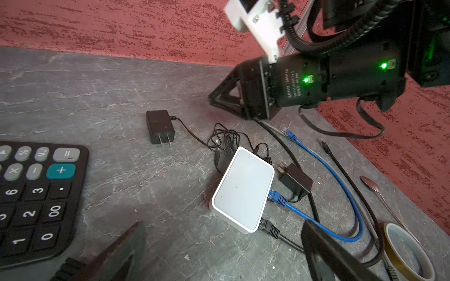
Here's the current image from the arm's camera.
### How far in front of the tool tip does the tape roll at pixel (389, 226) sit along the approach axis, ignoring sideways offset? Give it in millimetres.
142 mm

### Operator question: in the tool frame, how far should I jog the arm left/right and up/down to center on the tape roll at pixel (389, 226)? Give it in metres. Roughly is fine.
right 0.33 m and down 0.20 m

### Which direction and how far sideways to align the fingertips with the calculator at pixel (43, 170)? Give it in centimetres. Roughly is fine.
left 19 cm

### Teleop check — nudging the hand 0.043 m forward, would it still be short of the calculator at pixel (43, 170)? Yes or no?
yes

